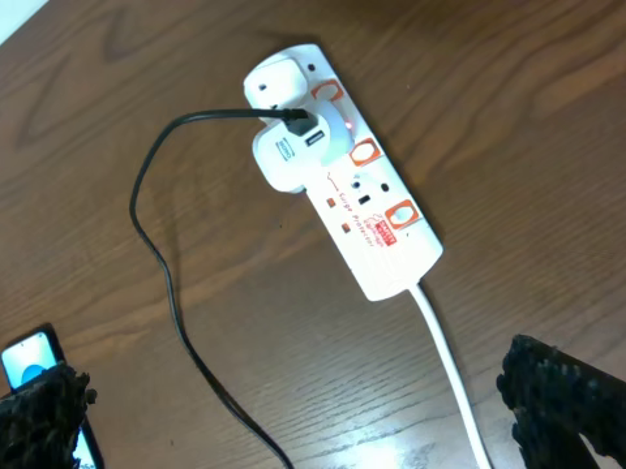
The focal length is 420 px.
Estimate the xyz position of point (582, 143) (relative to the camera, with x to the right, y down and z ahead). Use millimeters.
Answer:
(186, -63, 310)

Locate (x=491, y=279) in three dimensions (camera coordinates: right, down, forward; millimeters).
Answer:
(130, 33, 323)

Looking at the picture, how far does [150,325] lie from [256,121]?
0.698ft

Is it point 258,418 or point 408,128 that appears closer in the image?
point 408,128

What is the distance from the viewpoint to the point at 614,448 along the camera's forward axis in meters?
0.068

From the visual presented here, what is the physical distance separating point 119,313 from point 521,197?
1.188ft

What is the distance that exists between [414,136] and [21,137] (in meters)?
0.398

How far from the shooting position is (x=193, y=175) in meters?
0.377

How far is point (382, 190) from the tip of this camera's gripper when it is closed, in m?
0.238

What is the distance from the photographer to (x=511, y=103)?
0.319m

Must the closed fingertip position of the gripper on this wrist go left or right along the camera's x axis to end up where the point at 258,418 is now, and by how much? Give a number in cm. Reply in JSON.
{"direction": "left", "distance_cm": 3.9}

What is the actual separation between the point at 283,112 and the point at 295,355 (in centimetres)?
19.7

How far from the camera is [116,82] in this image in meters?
0.394

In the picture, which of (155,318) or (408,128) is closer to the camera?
(408,128)

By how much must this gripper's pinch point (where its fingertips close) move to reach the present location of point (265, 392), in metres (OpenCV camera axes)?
(-0.033, 0.103, 0.269)

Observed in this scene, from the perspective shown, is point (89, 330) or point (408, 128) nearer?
point (408, 128)

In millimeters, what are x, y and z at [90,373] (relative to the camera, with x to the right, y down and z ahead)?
(-223, 140, 405)

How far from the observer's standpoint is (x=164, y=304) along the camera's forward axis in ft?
1.263

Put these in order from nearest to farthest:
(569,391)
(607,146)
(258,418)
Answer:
(569,391) < (607,146) < (258,418)

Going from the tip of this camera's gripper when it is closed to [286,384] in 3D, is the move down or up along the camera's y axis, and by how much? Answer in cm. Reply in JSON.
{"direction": "down", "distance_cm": 9.4}

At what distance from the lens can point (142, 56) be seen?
387 mm

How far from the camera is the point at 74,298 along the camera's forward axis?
408mm

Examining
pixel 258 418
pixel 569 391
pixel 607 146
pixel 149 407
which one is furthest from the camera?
pixel 149 407

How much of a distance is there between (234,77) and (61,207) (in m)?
0.222

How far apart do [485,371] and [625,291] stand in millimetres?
107

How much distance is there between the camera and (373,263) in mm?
316

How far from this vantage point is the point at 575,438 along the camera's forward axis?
0.079 metres
